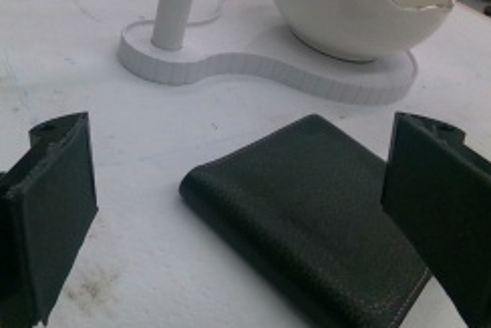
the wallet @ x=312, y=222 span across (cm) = 9.5
